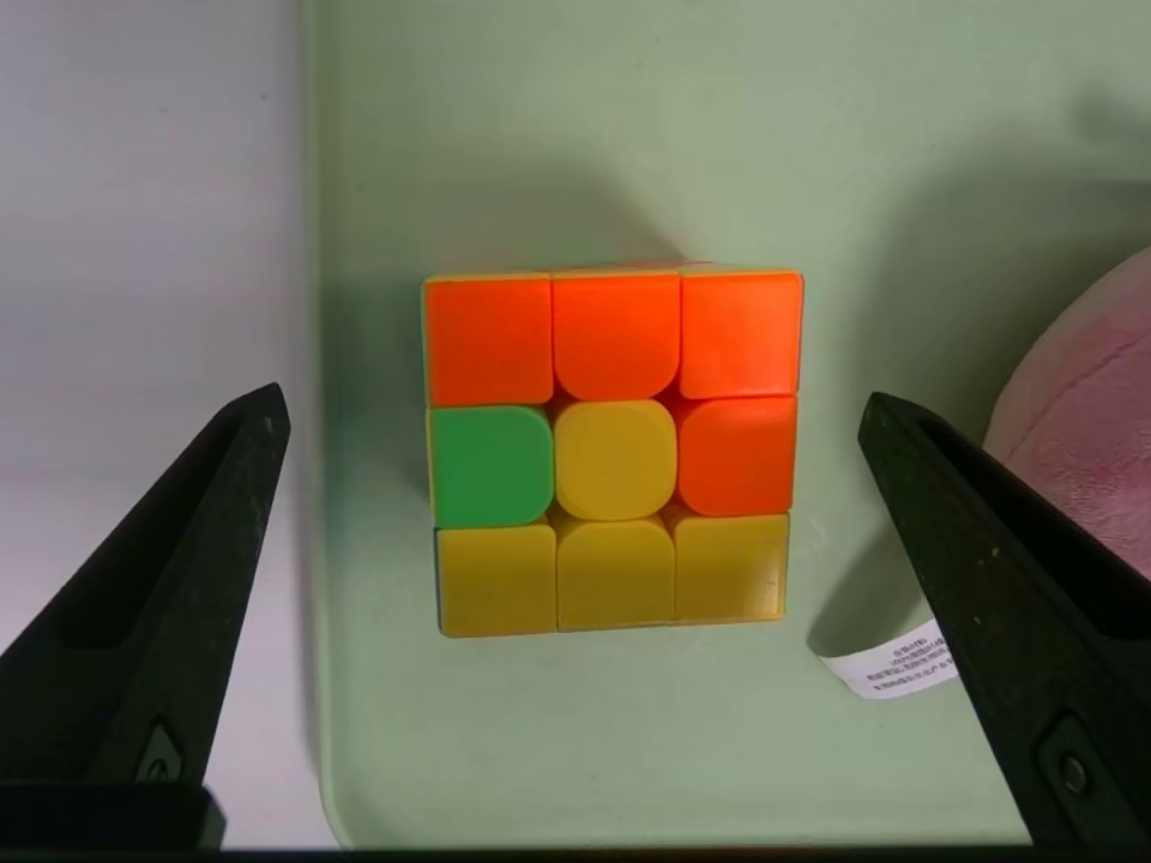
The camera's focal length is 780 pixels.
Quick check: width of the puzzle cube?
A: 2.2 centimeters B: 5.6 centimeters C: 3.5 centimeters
B
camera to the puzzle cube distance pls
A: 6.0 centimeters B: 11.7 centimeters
B
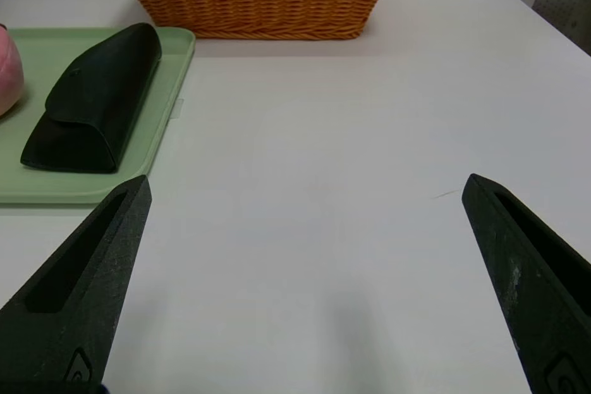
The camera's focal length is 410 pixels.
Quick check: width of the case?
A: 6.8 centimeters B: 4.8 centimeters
A
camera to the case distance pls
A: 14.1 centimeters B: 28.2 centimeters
B
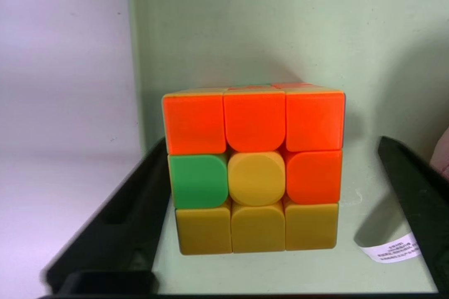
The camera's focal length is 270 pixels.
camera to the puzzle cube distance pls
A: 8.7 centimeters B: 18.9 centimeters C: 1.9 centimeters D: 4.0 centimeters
A
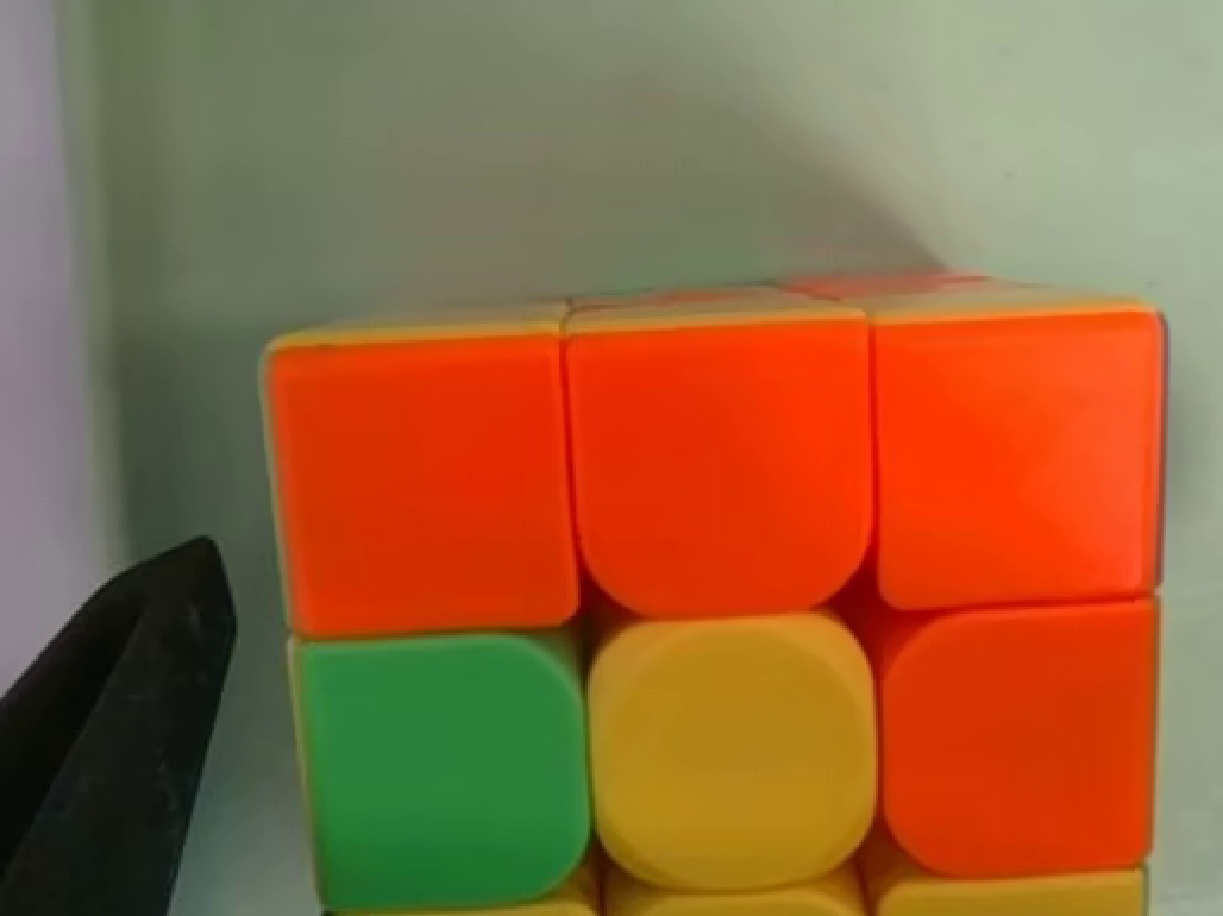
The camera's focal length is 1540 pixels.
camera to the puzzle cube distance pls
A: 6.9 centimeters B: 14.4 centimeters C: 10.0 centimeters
C
